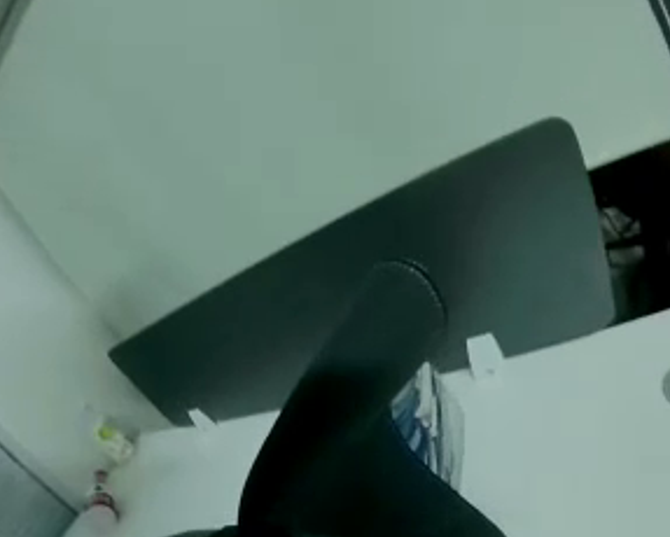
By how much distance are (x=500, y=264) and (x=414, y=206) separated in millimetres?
102

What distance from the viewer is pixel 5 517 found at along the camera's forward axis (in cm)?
39.1

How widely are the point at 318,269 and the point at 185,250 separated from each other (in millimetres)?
348

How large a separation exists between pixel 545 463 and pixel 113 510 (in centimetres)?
67.8

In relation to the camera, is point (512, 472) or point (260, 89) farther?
point (260, 89)

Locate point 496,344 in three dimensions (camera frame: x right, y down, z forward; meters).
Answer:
(0.180, 0.076, 0.380)

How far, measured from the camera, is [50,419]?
560mm

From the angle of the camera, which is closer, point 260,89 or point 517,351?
point 517,351

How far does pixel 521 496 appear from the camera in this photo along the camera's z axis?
0.253 m

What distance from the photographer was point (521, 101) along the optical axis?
43.6cm

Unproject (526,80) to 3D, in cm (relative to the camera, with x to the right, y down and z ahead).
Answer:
(24.0, -24.0, 42.6)

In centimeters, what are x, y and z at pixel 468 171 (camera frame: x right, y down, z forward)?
(11.8, -8.7, 32.0)

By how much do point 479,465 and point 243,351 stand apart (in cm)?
33.0

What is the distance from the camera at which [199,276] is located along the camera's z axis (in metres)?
0.638

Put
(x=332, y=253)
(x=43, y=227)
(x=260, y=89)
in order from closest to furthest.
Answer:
(x=332, y=253) → (x=260, y=89) → (x=43, y=227)

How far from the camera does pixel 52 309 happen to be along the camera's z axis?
2.202 ft

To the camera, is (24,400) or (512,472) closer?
(512,472)

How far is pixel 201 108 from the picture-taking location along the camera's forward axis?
0.514 m

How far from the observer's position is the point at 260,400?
1.690 feet

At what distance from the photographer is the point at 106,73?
504 millimetres

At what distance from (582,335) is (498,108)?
0.938 ft

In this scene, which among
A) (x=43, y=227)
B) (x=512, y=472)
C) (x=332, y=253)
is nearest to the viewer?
(x=512, y=472)

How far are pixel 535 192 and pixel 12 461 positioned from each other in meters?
0.957
